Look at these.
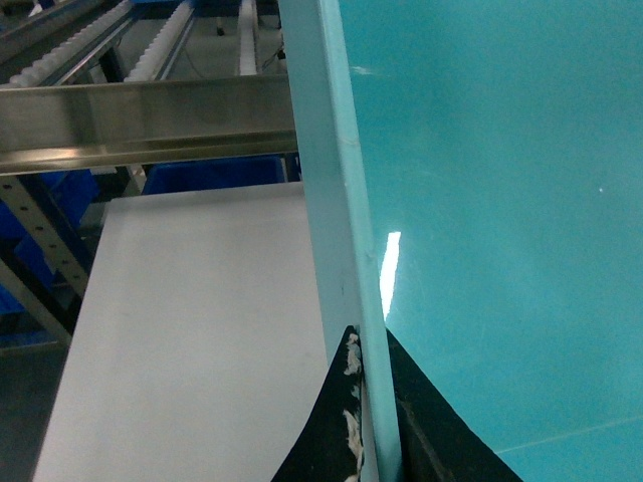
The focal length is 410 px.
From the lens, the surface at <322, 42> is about 2.9 inches away.
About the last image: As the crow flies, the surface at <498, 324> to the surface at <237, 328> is 13.6 inches.
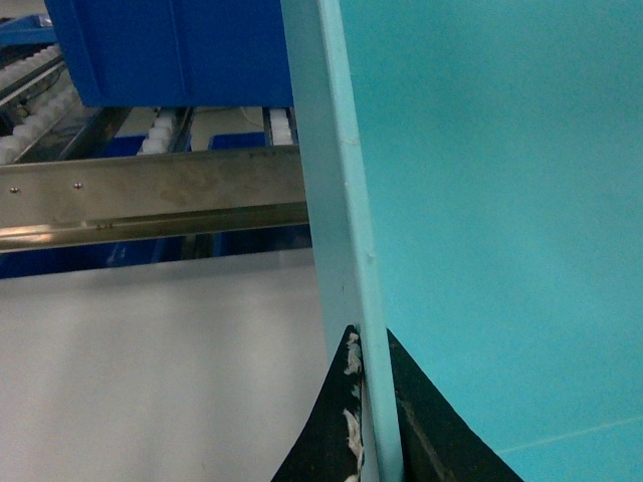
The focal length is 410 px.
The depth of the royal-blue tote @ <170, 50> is 18.6 inches.
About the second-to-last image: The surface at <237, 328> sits 18.5 inches from the camera.
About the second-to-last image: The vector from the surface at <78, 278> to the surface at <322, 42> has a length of 35.4 inches.
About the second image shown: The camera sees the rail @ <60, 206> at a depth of 15.4 inches.
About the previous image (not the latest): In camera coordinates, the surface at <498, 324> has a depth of 7.2 inches.
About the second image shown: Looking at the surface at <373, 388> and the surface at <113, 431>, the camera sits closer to the surface at <373, 388>.
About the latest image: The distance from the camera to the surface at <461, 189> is 7.5 inches.
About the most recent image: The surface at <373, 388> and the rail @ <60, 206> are 16.6 inches apart.
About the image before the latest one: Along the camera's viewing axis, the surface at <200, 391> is 16.7 inches out.
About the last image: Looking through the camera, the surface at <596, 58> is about 8.2 inches away.
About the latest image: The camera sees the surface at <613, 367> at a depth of 7.5 inches.
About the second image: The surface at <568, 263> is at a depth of 7.8 inches.
